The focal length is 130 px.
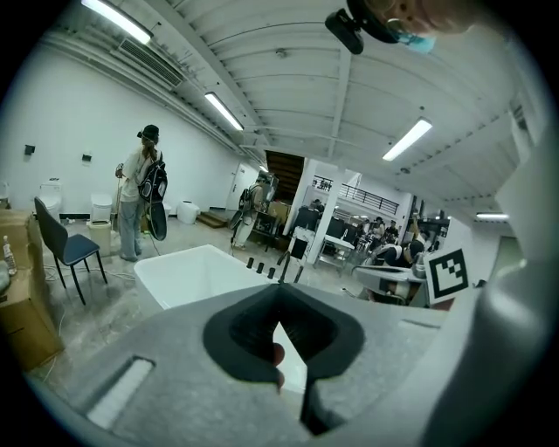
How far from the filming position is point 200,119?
2.259 metres

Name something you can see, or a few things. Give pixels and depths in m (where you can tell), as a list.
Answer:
- person (133, 182)
- tub (188, 271): 0.937 m

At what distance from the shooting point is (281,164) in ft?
13.715

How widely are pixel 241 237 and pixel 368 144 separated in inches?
125.00

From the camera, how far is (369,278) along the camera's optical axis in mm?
178

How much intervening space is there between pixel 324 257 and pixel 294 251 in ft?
3.060

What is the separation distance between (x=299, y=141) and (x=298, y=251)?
2.725 metres

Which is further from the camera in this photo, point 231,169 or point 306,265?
point 231,169

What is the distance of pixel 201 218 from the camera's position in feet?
11.520

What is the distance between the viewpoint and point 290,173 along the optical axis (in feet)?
14.163

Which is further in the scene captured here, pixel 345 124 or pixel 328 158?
pixel 328 158

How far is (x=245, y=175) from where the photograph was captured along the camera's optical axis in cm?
546.4

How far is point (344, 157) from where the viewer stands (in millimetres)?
2968

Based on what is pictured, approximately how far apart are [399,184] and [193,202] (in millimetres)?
5795

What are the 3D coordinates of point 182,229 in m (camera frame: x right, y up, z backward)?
(-2.205, -0.120, -2.667)

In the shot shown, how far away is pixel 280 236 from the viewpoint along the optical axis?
144.58 inches

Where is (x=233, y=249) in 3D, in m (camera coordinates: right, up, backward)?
(-0.950, -0.533, -2.679)

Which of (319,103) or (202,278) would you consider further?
(319,103)
